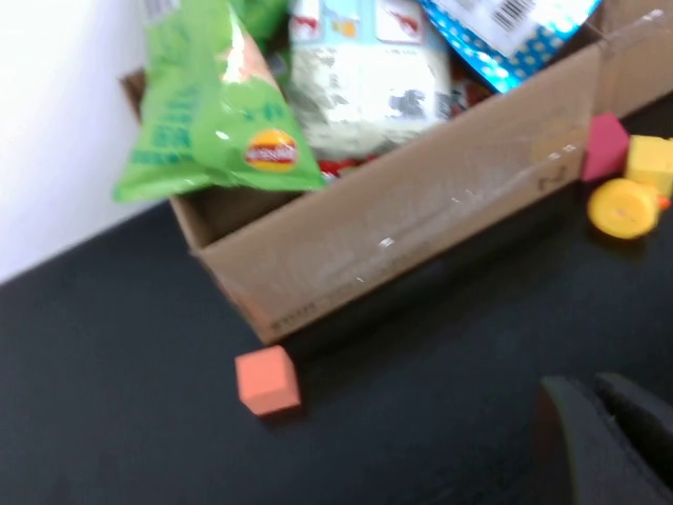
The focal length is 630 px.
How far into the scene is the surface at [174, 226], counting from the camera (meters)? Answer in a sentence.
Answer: The camera is separated from the surface at [174, 226] by 0.610 meters.
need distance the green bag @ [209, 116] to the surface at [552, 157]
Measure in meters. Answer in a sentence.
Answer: distance from the green bag @ [209, 116] to the surface at [552, 157] is roughly 0.274 meters
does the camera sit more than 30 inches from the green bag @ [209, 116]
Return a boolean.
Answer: false
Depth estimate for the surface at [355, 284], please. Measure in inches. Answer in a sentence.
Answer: Measured from the camera, the surface at [355, 284] is 19.8 inches away.
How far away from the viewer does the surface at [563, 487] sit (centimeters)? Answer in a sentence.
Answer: The range from the camera to the surface at [563, 487] is 9.3 centimeters.
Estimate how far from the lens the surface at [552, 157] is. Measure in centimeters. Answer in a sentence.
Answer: The surface at [552, 157] appears at a camera distance of 49.9 centimeters.
